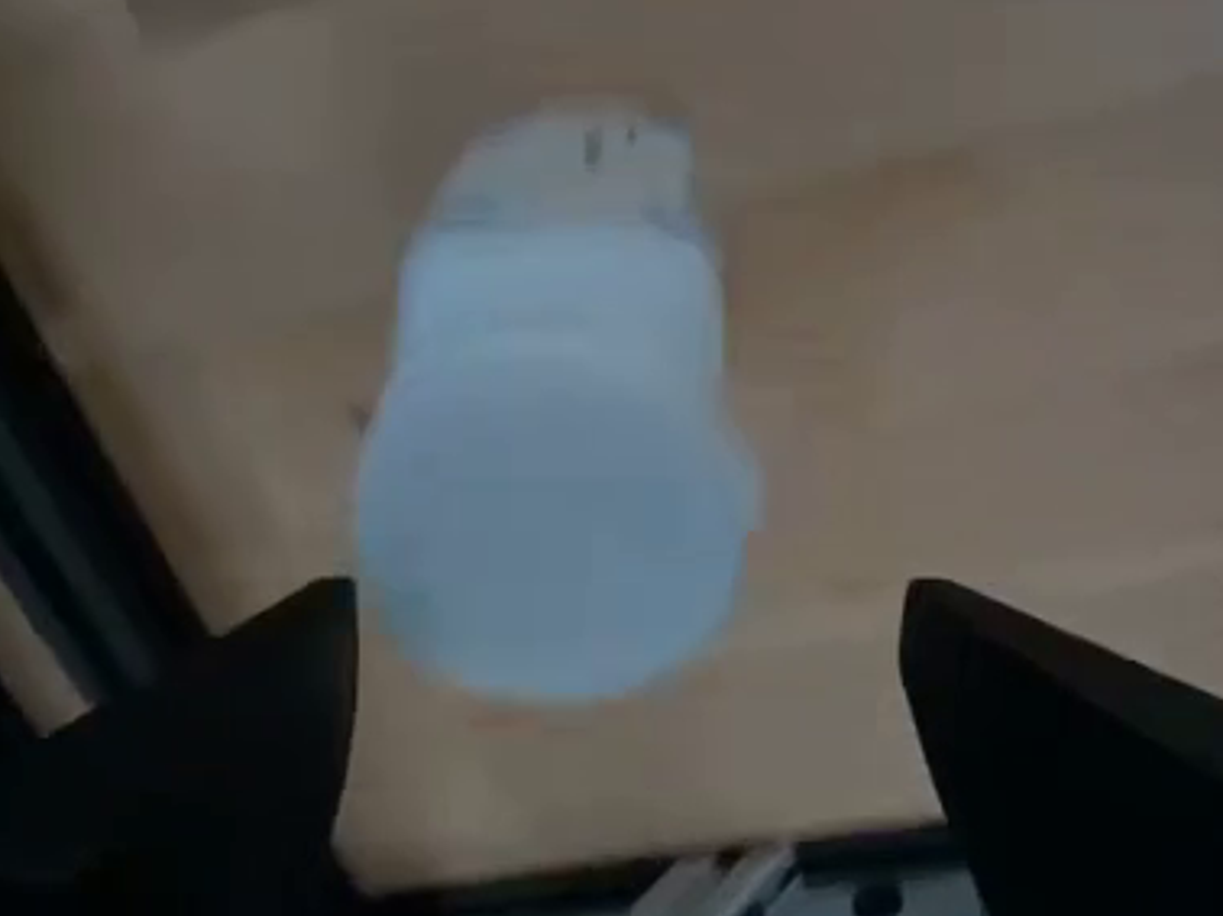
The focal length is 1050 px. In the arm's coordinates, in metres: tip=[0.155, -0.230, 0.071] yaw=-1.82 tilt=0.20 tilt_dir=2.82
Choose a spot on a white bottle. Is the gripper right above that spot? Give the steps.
White bottle: at (558, 470)
Where the gripper would land: (643, 631)
Gap right in the image ≈ -0.009 m
Gap up in the image ≈ 0.018 m
Image right, in the arm's axes = (cos(yaw), sin(yaw)) = (cos(-1.82), sin(-1.82)) = (-0.247, -0.969)
Image up, in the arm's axes = (-sin(yaw), cos(yaw)) = (0.969, -0.247)
Move = gap right × image right + gap up × image up = -0.009 × (-0.247, -0.969) + 0.018 × (0.969, -0.247) = (0.020, 0.004) m
Goal = tip + move = (0.155, -0.230) + (0.020, 0.004) = (0.175, -0.226) m
Distance to move = √(0.020² + 0.004²) = 0.02040 m
Lined up (within 0.02 m)? 0.02040 ≥ 0.02, so no
